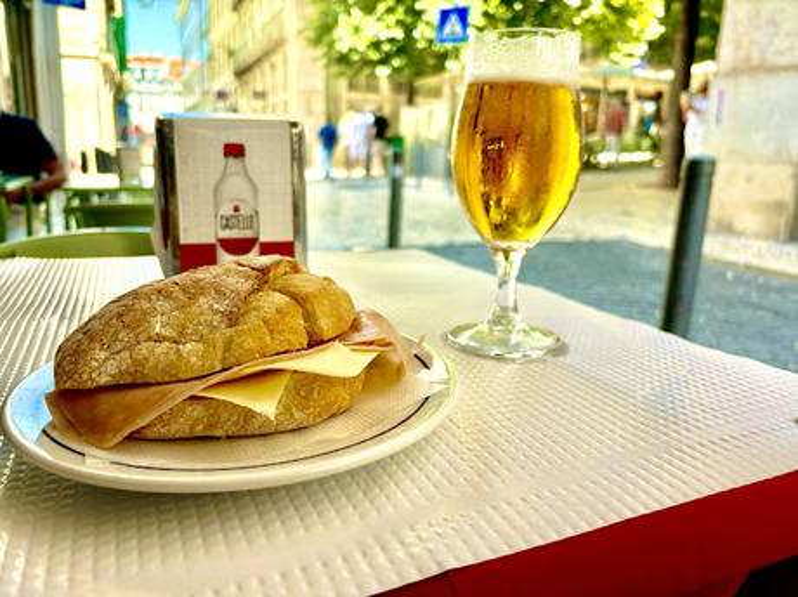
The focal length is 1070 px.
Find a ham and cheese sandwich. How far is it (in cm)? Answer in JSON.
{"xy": [217, 354], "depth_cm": 44.1}
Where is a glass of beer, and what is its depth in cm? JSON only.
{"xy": [516, 165], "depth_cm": 63.3}
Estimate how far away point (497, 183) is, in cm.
64.0
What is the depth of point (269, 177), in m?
0.708
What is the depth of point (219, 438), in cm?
43.8
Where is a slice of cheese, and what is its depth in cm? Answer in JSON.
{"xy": [278, 375], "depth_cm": 44.3}
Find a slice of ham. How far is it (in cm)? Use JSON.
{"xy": [158, 398], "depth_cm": 42.5}
